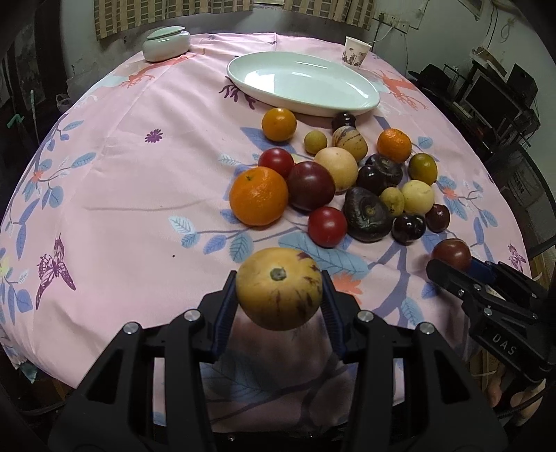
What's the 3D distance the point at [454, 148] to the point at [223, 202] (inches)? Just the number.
16.3

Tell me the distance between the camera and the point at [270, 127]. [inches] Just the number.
8.2

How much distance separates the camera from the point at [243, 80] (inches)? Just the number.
11.4

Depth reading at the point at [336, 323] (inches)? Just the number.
3.0

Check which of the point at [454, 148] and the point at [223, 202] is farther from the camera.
point at [454, 148]

